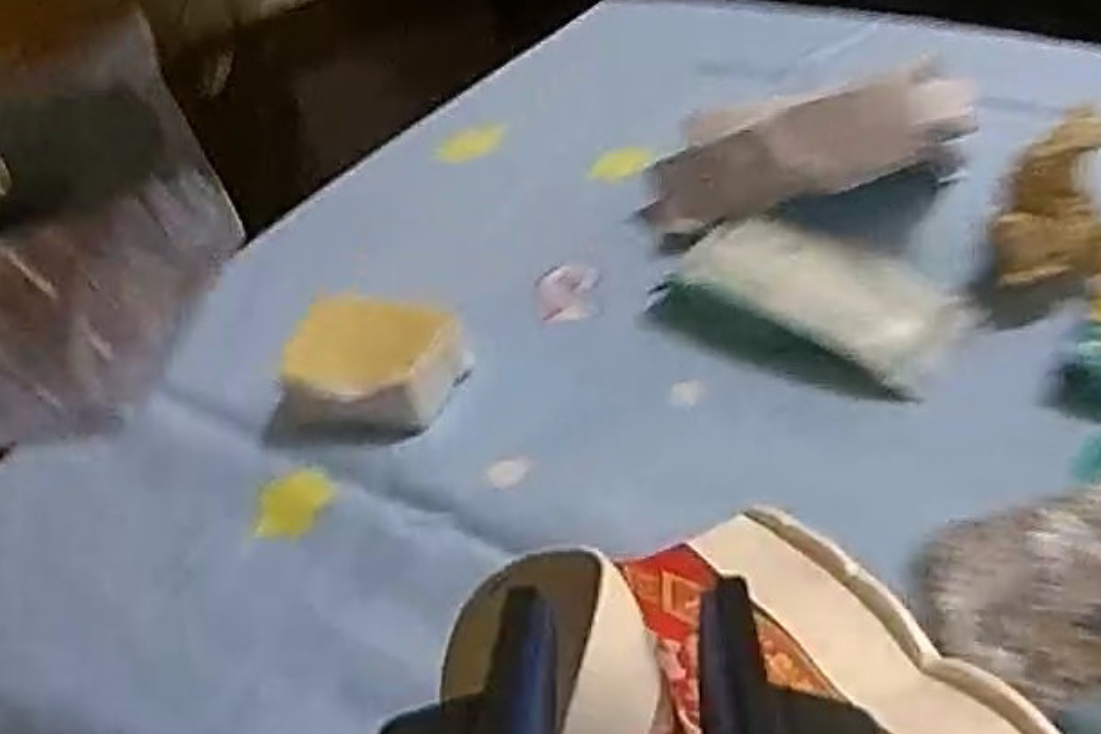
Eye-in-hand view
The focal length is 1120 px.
1. Which way should the camera pan to bring the tan block at (373, 366) to the middle of the frame: left or right? Answer in JSON.
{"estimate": "left"}
2. Pushing a blind up over this picture from the bottom, which disappears first: the teal packet at (809, 301) or the grey wrapper at (809, 145)? Answer in JSON.
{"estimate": "the teal packet"}
3. The arm sets a ruler down so it separates the tan block at (373, 366) from the teal packet at (809, 301). Which side of the ruler is the teal packet at (809, 301) on in the image, left or right? Answer in JSON.
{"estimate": "right"}
